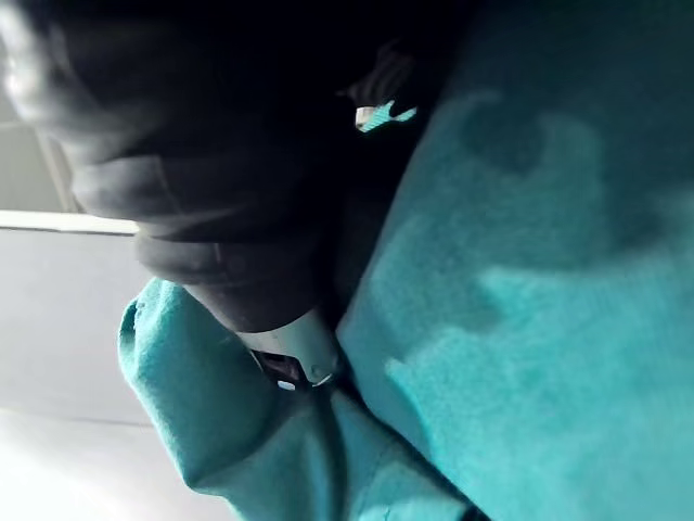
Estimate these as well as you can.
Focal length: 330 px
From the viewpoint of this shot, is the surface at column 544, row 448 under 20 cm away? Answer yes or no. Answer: yes
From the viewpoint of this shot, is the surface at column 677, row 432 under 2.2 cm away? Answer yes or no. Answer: no
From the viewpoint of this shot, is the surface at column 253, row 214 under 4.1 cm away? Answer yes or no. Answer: no
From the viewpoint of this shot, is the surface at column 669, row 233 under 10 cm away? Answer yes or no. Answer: yes
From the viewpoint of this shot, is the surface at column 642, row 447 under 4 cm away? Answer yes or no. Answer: no
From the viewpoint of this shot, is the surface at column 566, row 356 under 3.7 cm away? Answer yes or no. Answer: no
